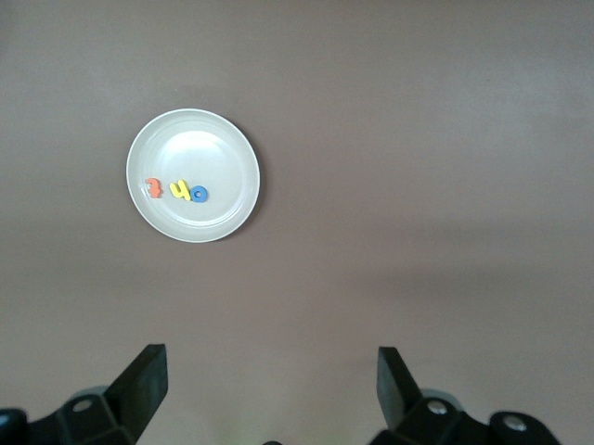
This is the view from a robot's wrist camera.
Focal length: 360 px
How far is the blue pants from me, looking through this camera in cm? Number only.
No blue pants visible.
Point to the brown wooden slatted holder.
Brown wooden slatted holder not visible.
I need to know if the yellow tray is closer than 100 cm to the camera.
Not in view.
